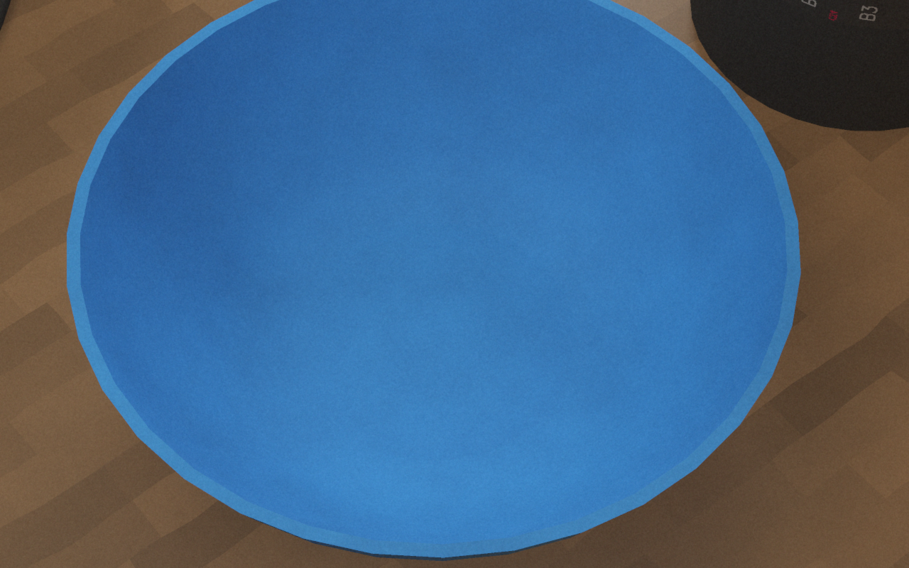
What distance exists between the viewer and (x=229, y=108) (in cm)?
47.3

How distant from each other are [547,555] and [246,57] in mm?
142

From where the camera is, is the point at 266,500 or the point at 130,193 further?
the point at 130,193

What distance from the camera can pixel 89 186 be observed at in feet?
1.434

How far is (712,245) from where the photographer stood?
1.499ft

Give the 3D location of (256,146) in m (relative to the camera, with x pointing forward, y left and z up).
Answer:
(0.479, 0.049, 0.034)

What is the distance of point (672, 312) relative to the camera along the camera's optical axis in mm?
460

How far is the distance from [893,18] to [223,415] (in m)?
0.192

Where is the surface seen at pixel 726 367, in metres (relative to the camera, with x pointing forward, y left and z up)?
(0.431, -0.061, -0.019)

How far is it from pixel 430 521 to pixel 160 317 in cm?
8.0

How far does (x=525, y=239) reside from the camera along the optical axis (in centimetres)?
48.5

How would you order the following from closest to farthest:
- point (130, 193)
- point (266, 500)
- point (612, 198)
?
point (266, 500) → point (130, 193) → point (612, 198)

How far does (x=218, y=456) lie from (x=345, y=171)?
9.6 cm

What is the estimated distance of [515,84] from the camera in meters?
0.487

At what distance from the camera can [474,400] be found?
1.503ft

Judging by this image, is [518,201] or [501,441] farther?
[518,201]

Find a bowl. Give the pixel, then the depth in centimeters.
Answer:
(433,268), 48.0 centimeters

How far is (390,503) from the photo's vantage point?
0.436m
